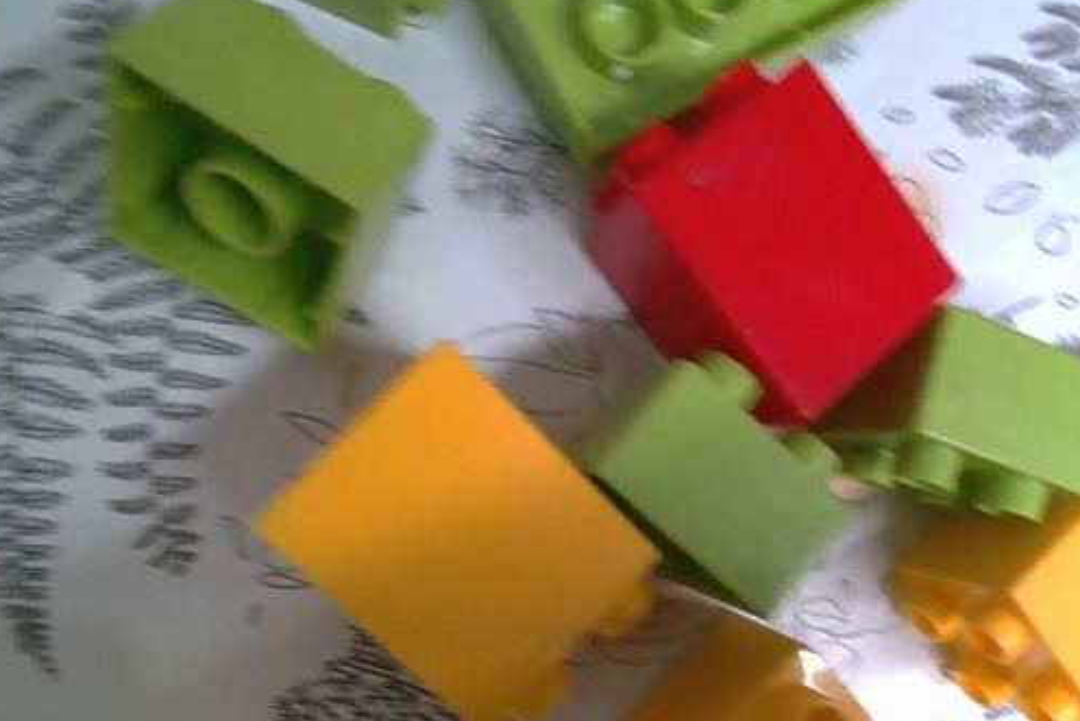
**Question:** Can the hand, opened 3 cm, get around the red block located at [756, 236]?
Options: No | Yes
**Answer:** No

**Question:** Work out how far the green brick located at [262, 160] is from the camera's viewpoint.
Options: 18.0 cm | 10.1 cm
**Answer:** 10.1 cm

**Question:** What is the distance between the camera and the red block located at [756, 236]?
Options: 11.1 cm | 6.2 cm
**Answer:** 11.1 cm

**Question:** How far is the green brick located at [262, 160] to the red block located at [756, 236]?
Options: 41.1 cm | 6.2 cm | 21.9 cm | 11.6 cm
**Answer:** 6.2 cm

